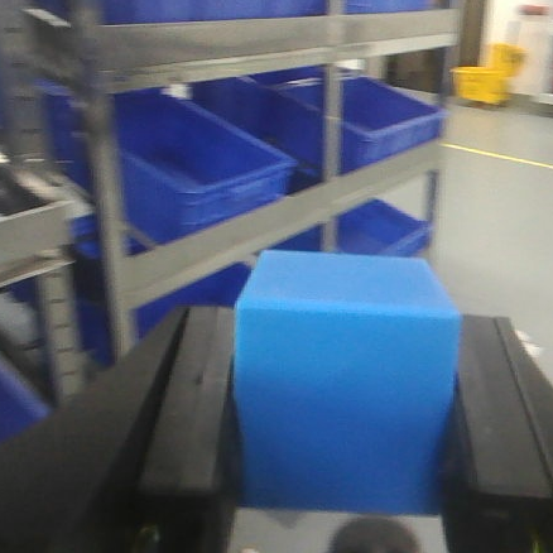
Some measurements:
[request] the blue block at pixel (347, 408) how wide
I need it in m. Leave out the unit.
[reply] 0.033
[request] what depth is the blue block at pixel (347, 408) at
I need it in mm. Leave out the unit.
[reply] 93
